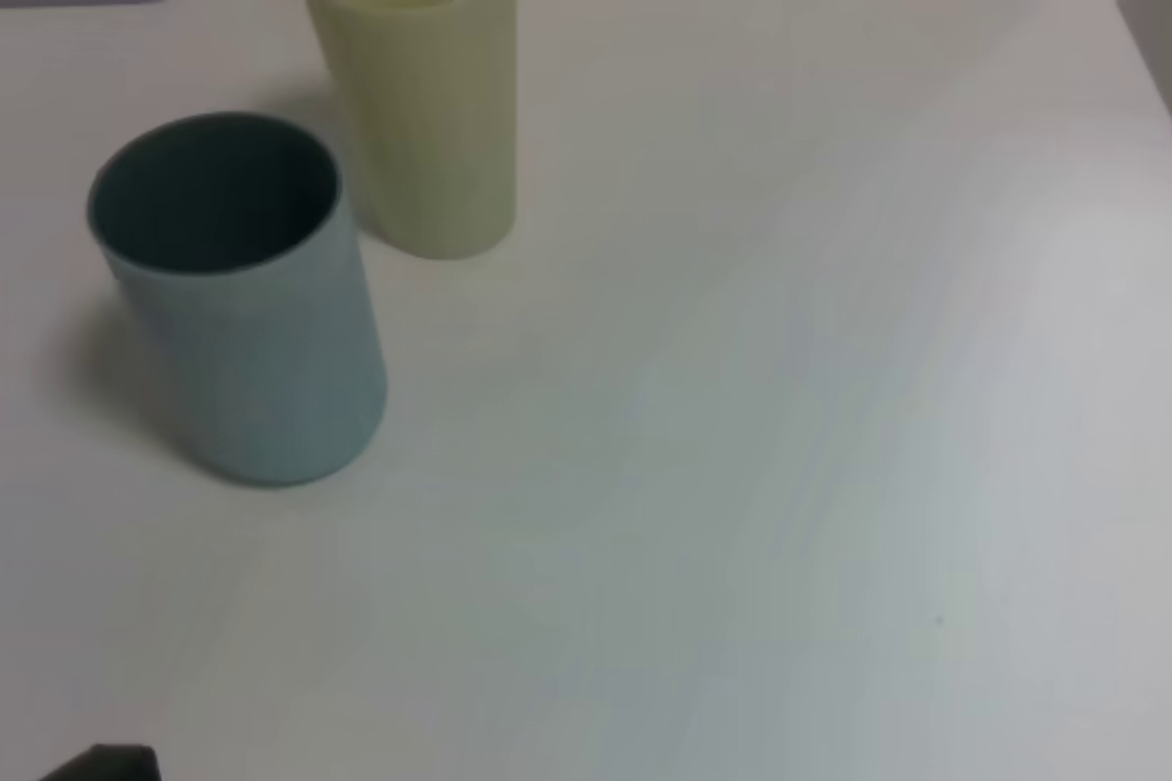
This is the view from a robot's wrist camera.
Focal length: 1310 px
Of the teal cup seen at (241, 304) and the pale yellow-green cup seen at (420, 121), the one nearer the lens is the teal cup.
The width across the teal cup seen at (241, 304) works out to 6.3 cm.
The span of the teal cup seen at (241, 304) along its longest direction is 11.3 cm.
